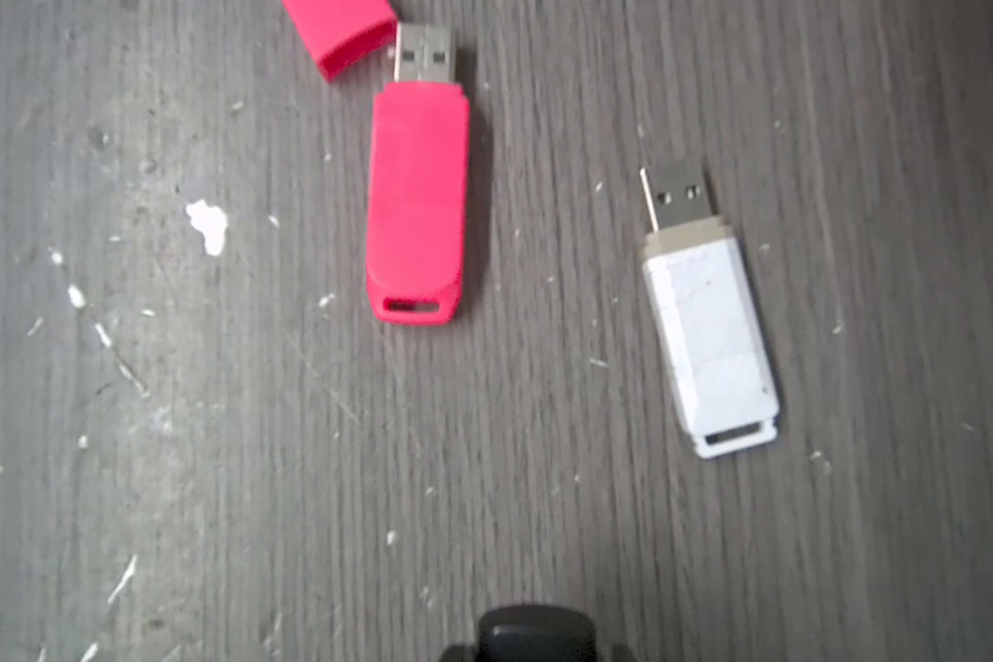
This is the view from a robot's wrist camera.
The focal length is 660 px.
### How wide is the pink USB drive at pixel (419, 116), so I know how far to open the claw in meters? Use a full sentence.
The real width of the pink USB drive at pixel (419, 116) is roughly 0.018 meters.

### Guess how far the white USB drive at pixel (694, 276) is from the lens. (in meters) Use a full sentence.
Looking through the camera, the white USB drive at pixel (694, 276) is about 0.125 meters away.

### Does a 0.03 meters opening suffice to grasp the white USB drive at pixel (694, 276) across its width? Yes or no?
Yes.

### Actual length of the pink USB drive at pixel (419, 116), please. (in meters) Use a full sentence.
In real life, the pink USB drive at pixel (419, 116) is about 0.055 meters long.

### What distance separates the pink USB drive at pixel (419, 116) from the camera in meters? Use a full sentence.
The pink USB drive at pixel (419, 116) appears at a camera distance of 0.126 meters.

